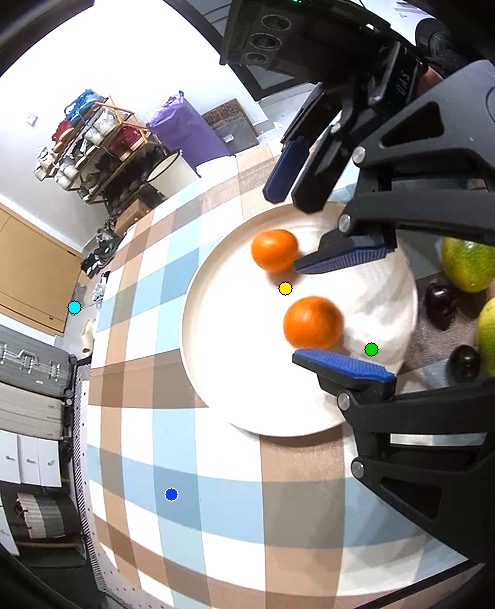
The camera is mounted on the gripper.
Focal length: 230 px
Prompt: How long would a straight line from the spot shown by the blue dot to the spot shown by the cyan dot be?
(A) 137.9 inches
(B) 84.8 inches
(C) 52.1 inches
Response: B

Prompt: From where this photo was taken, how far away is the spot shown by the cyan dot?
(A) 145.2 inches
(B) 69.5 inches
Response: B

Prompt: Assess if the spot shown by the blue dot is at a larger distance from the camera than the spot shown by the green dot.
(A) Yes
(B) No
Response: A

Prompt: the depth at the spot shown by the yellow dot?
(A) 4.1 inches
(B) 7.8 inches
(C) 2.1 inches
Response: B

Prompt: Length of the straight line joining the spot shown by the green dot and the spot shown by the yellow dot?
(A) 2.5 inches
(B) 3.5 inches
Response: B

